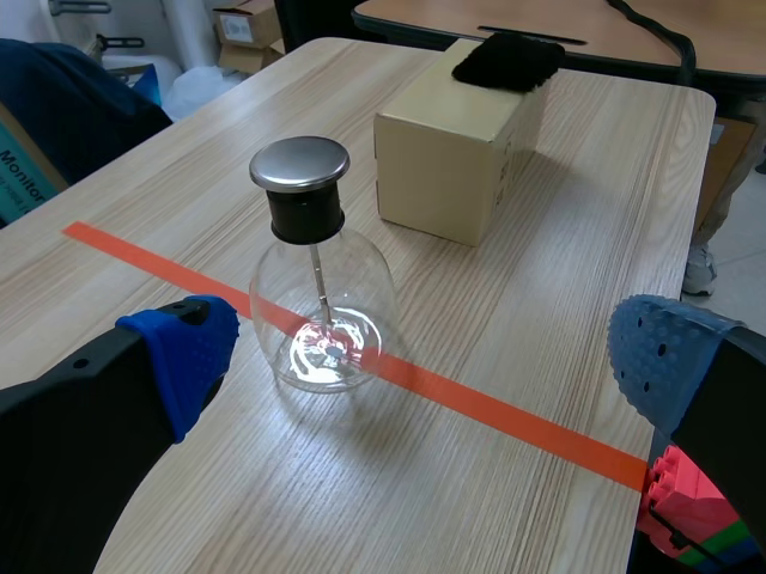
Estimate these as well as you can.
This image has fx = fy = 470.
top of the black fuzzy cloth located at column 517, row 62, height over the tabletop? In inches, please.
4.8
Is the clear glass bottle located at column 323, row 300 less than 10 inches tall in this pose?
yes
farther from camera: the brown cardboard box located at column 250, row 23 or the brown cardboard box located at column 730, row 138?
brown cardboard box located at column 250, row 23
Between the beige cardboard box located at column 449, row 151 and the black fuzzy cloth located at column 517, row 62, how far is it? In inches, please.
4.1
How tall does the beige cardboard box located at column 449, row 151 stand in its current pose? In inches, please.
4.0
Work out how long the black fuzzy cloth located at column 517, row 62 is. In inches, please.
3.1
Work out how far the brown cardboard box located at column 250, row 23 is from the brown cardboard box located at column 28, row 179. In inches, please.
71.9
